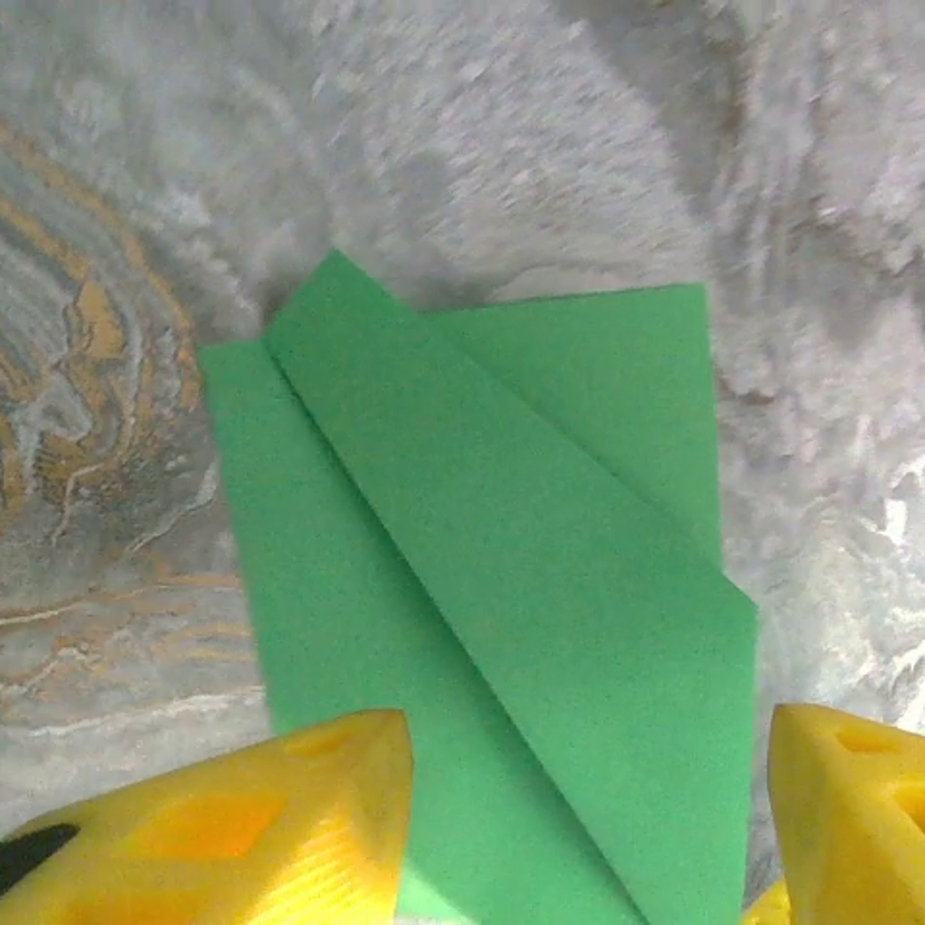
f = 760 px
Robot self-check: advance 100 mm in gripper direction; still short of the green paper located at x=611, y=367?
no
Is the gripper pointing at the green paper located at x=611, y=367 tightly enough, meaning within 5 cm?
yes
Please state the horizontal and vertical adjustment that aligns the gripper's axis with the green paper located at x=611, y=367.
right 5 mm; up 28 mm
